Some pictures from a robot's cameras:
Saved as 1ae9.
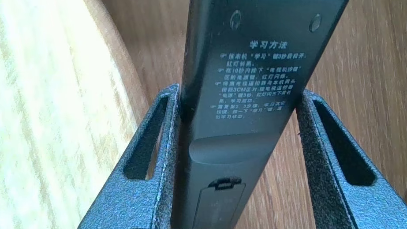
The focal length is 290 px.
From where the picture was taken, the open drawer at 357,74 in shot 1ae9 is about 199 mm away.
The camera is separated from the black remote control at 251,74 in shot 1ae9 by 94 mm.
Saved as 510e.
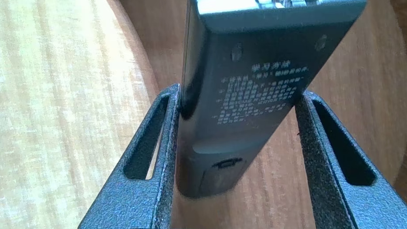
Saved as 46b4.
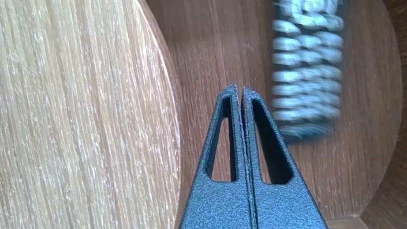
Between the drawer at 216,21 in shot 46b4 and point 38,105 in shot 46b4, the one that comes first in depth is point 38,105 in shot 46b4.
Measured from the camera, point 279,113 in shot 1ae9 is 110 mm away.
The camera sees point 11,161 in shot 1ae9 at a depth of 123 mm.
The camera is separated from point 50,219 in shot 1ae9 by 126 mm.
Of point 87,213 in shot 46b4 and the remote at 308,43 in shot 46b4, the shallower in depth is point 87,213 in shot 46b4.
